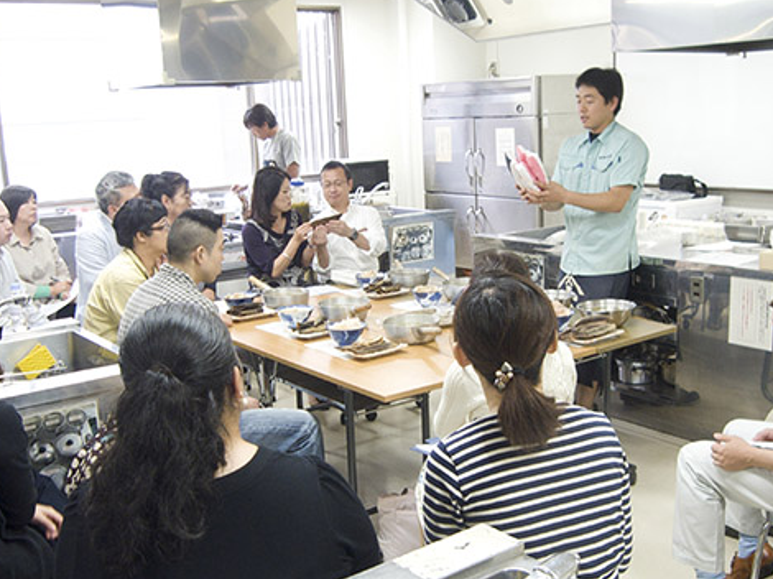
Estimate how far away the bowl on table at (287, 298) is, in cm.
407.8
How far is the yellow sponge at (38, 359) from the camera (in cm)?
303.1
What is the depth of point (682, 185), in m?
6.27
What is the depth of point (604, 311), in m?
3.53
